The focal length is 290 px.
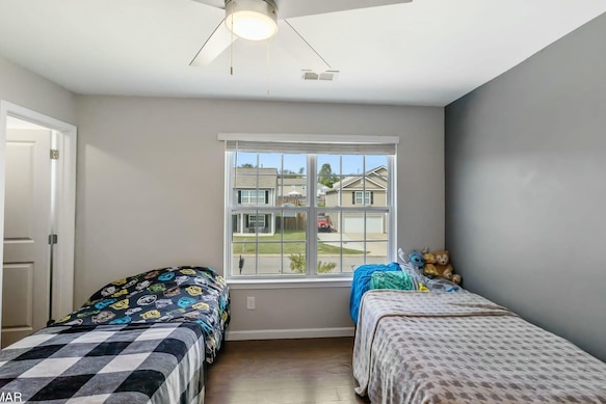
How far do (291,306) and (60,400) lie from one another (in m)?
1.92

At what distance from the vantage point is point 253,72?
2.21 meters

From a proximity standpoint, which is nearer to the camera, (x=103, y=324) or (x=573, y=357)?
(x=573, y=357)

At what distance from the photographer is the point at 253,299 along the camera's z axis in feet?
9.29

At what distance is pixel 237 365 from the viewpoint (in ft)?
7.84

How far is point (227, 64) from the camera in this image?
2096mm

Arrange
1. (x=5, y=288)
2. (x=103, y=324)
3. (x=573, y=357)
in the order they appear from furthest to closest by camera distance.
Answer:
(x=5, y=288) > (x=103, y=324) > (x=573, y=357)

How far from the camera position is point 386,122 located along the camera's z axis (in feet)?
9.70

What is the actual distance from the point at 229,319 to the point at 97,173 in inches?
73.1

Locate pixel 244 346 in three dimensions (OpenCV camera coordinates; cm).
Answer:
(-54, 134, 271)

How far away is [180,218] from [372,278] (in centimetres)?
189

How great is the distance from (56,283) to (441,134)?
13.1 feet

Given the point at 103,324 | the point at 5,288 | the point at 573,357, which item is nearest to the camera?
the point at 573,357

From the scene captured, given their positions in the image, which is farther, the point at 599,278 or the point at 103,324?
the point at 103,324

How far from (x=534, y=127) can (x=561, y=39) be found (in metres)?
0.52

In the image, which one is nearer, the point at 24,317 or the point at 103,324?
the point at 103,324

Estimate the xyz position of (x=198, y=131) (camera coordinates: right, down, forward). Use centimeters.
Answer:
(-103, -70, 281)

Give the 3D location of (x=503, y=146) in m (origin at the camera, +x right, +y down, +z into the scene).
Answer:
(1.56, -0.43, 2.18)

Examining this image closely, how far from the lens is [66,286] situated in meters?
2.65

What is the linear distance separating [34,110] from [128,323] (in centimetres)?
183

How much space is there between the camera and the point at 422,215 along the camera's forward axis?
299 centimetres

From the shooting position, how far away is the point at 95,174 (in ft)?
8.95

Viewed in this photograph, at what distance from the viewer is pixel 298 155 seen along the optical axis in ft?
9.79
